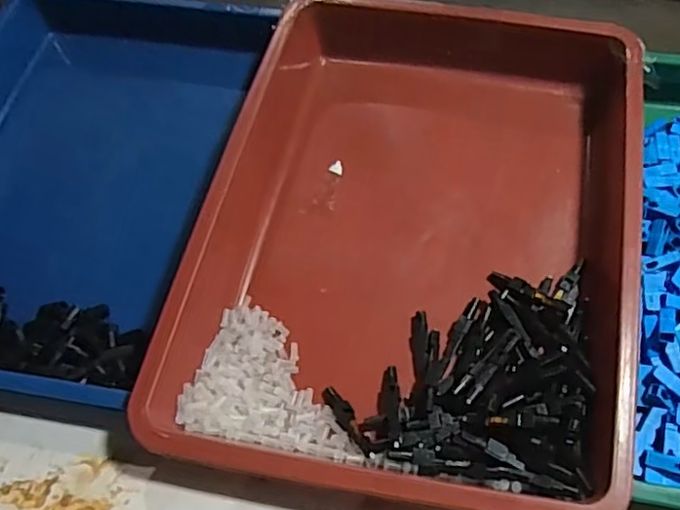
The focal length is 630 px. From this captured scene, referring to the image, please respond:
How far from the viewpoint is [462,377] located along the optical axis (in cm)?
36.5

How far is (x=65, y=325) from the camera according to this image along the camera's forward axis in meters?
0.437

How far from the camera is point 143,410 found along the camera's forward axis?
350 mm

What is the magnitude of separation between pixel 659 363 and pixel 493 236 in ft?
0.450

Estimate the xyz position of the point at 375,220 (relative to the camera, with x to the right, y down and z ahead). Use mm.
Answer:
(27, -24, 446)

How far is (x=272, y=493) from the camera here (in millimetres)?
360

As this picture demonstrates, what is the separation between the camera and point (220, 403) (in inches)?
14.77

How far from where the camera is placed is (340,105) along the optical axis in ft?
1.636

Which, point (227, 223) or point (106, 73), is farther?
point (106, 73)

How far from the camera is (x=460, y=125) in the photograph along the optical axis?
0.487 m

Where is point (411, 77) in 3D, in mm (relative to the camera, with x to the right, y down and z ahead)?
(60, -146, 513)

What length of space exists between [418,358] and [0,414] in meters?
0.257

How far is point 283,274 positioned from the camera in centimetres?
43.2

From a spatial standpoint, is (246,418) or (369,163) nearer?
(246,418)

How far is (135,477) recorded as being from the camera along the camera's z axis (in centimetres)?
36.8

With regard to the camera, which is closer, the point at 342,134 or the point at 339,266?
the point at 339,266

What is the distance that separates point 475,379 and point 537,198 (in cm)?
14.9

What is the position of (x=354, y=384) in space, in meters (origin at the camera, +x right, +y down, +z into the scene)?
(0.011, 0.080, 0.389)

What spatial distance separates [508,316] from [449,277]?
5.2 cm

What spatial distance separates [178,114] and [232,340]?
252mm

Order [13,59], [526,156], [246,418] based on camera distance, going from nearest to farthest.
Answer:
[246,418]
[526,156]
[13,59]

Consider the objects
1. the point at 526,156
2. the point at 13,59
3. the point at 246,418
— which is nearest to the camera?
the point at 246,418

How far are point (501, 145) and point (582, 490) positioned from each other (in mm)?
262
